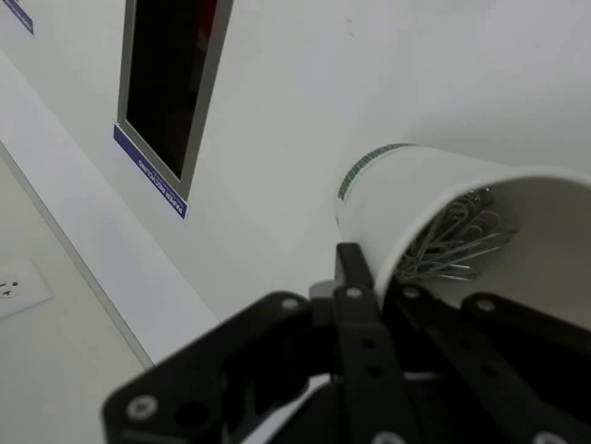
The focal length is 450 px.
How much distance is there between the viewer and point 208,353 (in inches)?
3.93

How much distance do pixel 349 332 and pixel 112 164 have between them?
1.996ft

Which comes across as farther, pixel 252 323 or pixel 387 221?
pixel 387 221

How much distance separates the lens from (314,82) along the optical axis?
0.342 metres

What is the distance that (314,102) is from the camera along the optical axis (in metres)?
0.347

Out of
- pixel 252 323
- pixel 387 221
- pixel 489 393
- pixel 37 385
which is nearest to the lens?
pixel 489 393

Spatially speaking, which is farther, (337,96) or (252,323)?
(337,96)

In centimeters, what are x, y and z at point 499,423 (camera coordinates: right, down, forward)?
(3.3, 3.3, 7.6)

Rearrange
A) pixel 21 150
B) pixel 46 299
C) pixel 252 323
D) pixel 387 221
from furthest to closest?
pixel 21 150, pixel 46 299, pixel 387 221, pixel 252 323

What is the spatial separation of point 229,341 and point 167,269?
0.528m

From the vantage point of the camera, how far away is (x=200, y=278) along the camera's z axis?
1.823 feet

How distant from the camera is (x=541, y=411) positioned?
0.254ft

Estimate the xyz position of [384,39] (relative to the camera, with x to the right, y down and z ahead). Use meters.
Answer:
(0.057, -0.117, 0.293)

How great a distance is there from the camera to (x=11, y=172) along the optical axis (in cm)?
66.5

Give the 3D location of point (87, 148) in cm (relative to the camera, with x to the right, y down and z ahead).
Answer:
(-31.6, -11.2, 67.3)

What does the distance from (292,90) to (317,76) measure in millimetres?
28

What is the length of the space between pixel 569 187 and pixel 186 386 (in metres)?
0.133

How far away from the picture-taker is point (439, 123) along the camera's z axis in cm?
28.6

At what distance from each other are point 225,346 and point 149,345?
0.493 meters

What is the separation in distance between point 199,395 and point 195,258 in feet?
1.556

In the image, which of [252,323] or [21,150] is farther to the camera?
[21,150]

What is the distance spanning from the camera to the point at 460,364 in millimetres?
92

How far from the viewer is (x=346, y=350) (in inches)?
3.77
